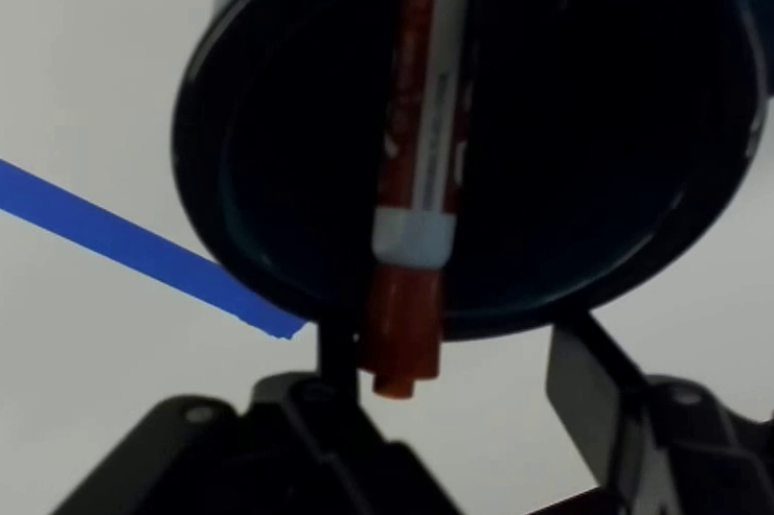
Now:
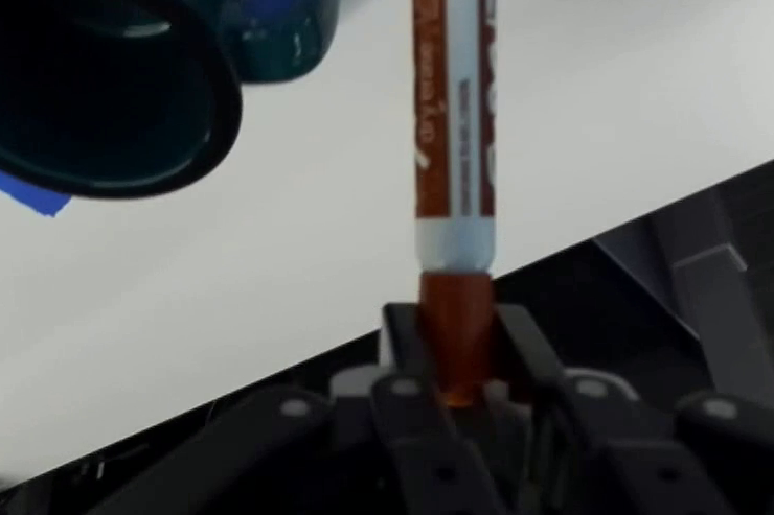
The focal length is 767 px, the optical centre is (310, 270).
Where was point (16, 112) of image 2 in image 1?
[346, 195]
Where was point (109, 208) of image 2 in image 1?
hidden
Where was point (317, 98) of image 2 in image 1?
hidden
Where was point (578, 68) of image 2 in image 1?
out of view
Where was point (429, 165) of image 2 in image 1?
moved
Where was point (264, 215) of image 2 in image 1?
hidden
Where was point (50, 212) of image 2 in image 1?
[286, 334]
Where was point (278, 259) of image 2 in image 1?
hidden
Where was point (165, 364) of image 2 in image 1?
hidden
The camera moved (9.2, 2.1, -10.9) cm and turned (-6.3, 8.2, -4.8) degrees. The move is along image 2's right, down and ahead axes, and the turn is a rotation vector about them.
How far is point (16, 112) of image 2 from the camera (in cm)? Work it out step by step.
Same point in image 1: (346, 195)
Lens distortion: small
Corrected for the turn = (346, 195) rotated by (6.3, -8.2, 4.8) degrees = (246, 107)
Parallax in x = 246 − 16 = 230 px
Pixels from centre = 246 − 310 = -64 px
Depth = (focal length × move right − pixels from centre × move ahead) ÷ parallax = (767 × 9.2 − (-64) × (-10.9)) ÷ 230 = (7056.4 − 697.6) ÷ 230 = 6358.8 ÷ 230 = 27.6 cm
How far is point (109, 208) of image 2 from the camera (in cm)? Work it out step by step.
Same point in image 1: hidden, so can't triangulate
Depth ≈ 44.3 cm
